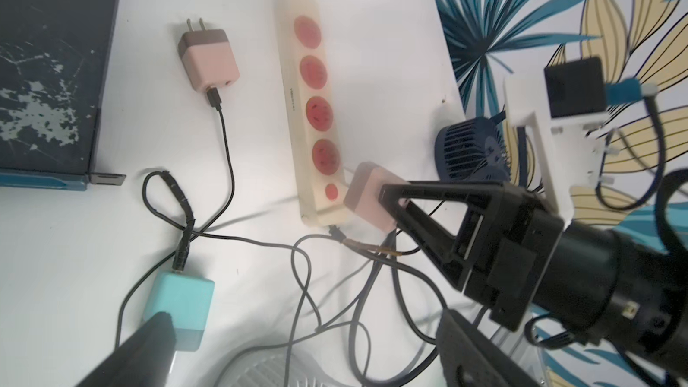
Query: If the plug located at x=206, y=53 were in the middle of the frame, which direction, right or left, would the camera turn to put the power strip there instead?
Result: right
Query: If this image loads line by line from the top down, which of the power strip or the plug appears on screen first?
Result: the plug
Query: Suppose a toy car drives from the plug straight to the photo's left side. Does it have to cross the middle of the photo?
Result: no
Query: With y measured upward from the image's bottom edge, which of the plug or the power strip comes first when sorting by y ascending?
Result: the power strip
